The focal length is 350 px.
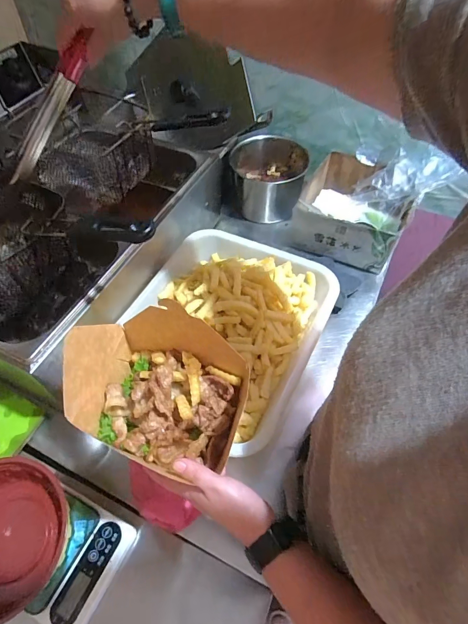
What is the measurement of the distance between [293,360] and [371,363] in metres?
0.277

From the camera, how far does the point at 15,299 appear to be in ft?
1.884

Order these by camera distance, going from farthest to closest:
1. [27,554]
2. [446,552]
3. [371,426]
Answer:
[27,554], [371,426], [446,552]

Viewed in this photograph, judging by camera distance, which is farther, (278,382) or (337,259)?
(337,259)

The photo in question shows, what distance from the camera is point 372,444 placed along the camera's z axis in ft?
0.713

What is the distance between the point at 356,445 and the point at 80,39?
1.655 ft

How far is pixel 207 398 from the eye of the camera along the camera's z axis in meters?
0.411

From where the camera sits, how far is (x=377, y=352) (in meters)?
0.249

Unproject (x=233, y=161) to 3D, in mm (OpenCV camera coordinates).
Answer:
(-4, -355, 914)

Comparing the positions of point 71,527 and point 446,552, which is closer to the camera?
point 446,552

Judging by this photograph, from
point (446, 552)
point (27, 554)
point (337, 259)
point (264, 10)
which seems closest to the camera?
point (446, 552)

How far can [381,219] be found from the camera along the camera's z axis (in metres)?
0.791

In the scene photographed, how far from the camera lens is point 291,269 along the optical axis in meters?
0.635

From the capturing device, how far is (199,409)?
400 mm

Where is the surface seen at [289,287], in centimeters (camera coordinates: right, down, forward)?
(9.4, -3.1, 61.1)

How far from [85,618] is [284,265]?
583 mm

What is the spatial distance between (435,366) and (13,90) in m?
0.826

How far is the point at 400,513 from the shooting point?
17.9cm

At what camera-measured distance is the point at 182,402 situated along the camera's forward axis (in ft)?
1.334

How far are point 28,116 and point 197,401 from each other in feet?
1.959

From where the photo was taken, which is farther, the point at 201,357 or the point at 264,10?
the point at 201,357

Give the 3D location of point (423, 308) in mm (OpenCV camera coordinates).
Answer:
(122, 2, 231)

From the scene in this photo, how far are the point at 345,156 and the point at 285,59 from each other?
50.1 centimetres
